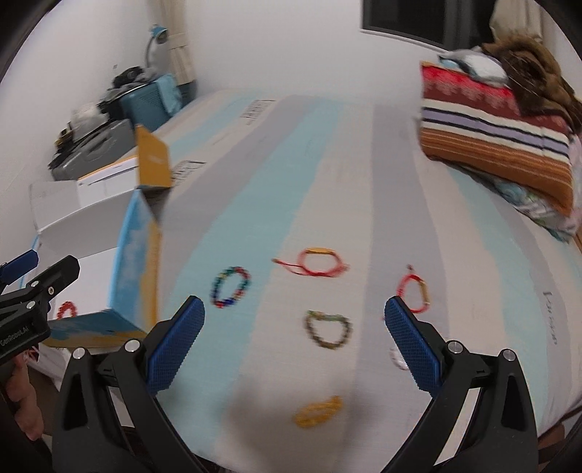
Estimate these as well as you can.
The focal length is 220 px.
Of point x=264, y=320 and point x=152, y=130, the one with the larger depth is point x=152, y=130.
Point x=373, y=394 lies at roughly 8.7in from the camera.
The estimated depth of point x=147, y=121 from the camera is 33.5in.
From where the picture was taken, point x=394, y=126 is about 31.1in away.
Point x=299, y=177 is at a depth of 21.4in.
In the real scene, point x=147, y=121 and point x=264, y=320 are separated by 45.7in, point to point.
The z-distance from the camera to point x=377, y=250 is 14.8in.
